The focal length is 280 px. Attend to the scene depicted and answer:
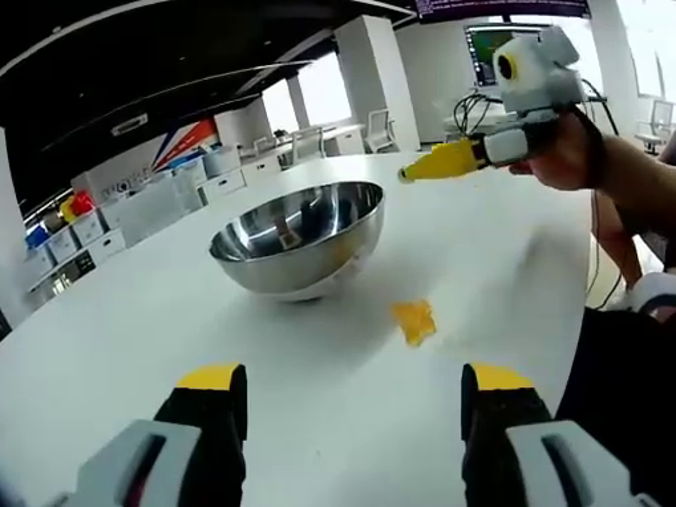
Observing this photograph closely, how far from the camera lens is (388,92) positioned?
143.15 inches

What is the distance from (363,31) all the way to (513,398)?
15.257 ft

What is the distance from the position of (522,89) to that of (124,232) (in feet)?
4.952

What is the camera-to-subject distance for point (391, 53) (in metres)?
3.503

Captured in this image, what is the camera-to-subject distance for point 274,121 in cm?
609.1

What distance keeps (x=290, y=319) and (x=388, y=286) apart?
0.113 metres

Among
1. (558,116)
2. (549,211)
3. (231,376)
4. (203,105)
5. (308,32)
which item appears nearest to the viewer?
(231,376)

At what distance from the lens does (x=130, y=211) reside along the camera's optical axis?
3.697ft

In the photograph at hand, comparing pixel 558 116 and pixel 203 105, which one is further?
pixel 203 105

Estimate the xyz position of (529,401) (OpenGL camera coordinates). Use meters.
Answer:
(0.063, -0.052, -0.068)

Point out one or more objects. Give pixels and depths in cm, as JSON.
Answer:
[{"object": "white desk", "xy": [320, 428], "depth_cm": 17.0}, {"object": "stainless steel bowl", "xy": [298, 236], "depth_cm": 36.9}]

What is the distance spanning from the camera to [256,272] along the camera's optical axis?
23.4cm

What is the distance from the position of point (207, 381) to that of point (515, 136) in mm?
234

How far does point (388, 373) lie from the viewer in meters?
0.199

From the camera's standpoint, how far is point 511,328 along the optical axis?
0.192 metres

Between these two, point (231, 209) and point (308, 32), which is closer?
point (231, 209)

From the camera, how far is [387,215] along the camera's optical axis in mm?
489

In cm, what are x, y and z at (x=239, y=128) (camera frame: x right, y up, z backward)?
(-257.5, 316.3, -638.8)
